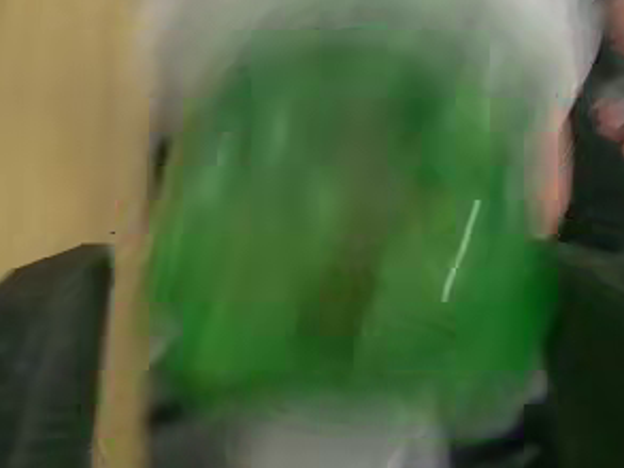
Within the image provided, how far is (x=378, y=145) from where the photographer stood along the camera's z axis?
0.319 feet

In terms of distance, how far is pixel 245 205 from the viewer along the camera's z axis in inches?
3.76

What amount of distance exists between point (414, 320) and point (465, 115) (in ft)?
0.080

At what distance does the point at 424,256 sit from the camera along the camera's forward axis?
9.4 cm

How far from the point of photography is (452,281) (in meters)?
0.094

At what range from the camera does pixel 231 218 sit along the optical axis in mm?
95

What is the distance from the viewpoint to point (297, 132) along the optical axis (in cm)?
9.7

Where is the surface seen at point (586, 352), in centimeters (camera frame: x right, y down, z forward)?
(2.7, 1.2, 8.7)

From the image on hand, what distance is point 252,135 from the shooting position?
98 mm

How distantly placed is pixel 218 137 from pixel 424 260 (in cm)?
2.8

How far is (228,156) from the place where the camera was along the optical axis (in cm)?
9.7

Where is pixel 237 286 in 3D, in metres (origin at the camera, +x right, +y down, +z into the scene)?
(-0.009, 0.006, 0.094)

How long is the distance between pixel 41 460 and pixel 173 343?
0.095 ft

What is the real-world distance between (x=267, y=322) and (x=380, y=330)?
1.2 cm

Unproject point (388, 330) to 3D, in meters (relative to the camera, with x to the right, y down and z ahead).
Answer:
(0.008, 0.011, 0.094)

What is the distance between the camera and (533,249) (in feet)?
0.312
